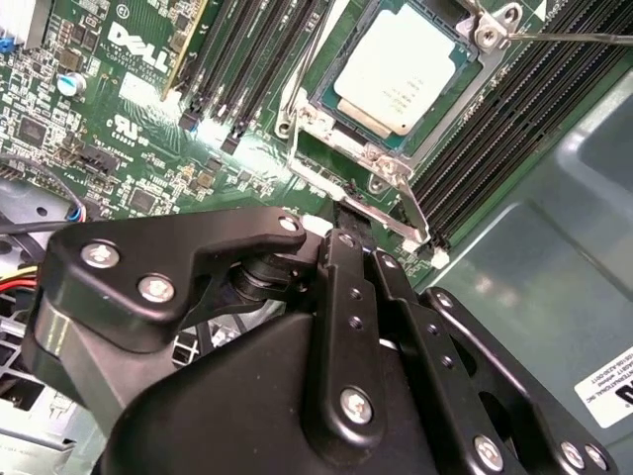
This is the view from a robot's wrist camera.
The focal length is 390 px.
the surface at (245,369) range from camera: 6.9cm.
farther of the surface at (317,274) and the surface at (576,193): The surface at (576,193).
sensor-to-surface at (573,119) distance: 18.9cm.
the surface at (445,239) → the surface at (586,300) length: 7.8cm.
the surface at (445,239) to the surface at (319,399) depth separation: 15.3cm.
